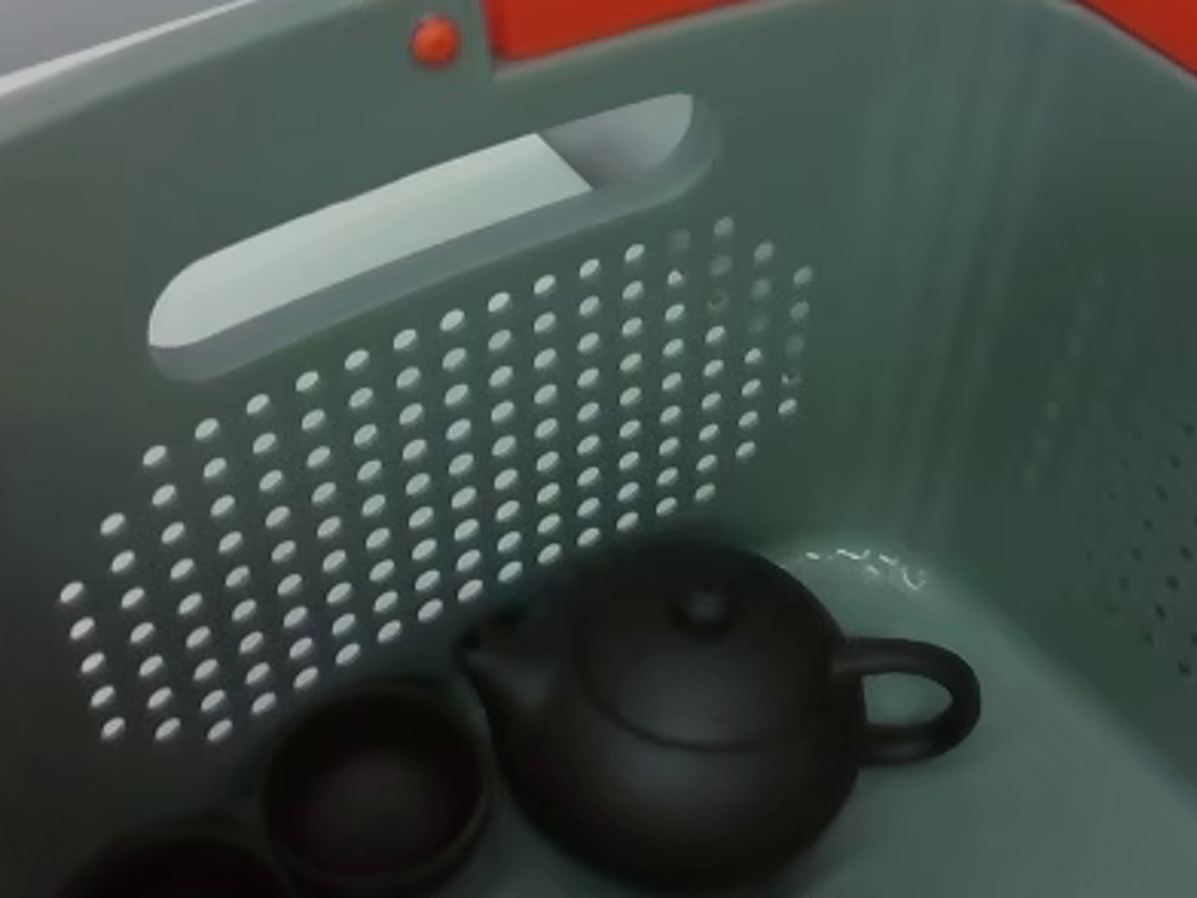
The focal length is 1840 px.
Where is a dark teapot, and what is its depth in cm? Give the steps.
Position in the image: (673, 704)
Edge pixels: (634, 550), (808, 840)
Size in the image = √((808 - 634)² + (840 - 550)²) = 338 px
Actual size ≈ 6.8 cm
Depth = focal length · actual size / size in the image = 1840 · 6.8 / 338 = 37.0 cm
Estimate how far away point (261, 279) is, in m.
0.52
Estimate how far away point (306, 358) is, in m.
0.32
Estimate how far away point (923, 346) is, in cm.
40.3
